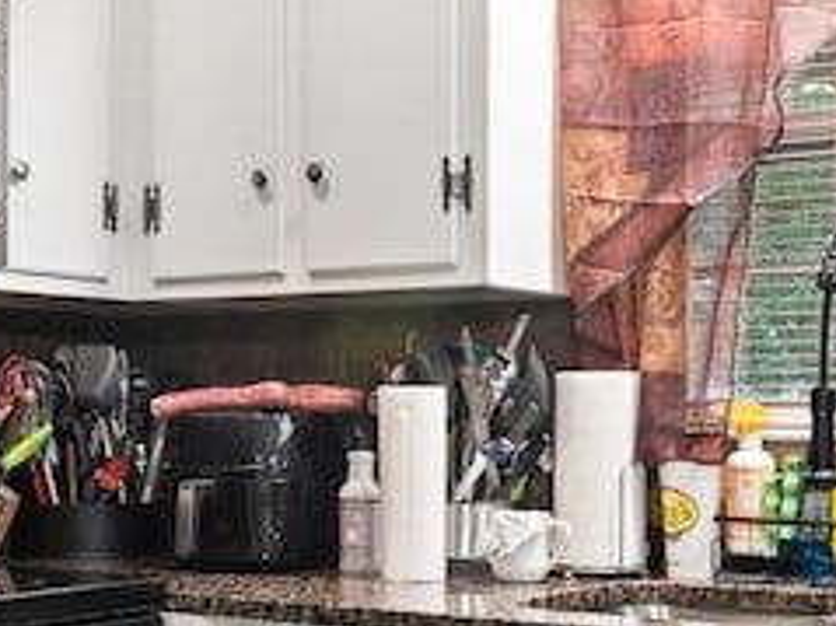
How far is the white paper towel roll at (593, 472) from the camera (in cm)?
275.0
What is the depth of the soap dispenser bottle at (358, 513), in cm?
281.2
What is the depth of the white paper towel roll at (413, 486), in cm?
266.0
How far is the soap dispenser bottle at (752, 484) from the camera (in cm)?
270.7
